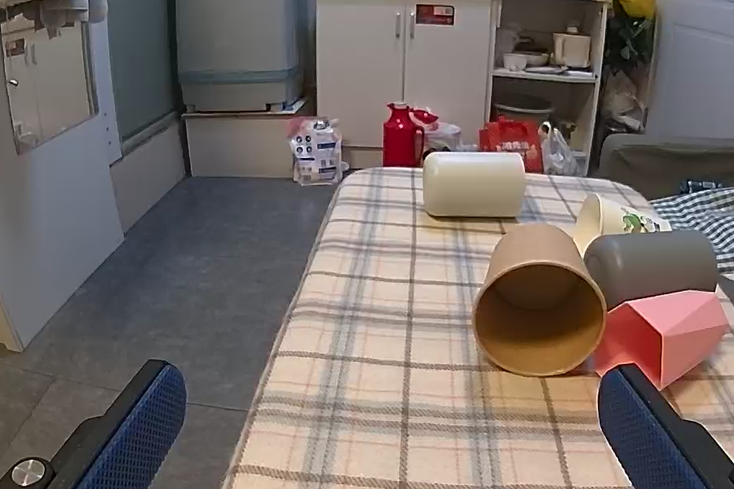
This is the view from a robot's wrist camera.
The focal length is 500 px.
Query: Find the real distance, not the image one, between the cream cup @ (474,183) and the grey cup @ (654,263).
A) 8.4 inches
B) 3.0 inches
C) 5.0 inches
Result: A
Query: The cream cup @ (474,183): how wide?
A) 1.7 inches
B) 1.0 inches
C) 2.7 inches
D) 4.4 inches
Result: C
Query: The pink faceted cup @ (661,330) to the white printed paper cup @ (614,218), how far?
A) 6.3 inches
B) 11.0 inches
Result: A
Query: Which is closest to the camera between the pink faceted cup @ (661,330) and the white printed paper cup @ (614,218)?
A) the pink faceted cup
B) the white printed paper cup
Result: A
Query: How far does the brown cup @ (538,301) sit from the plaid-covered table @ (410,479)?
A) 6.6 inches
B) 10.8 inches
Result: A
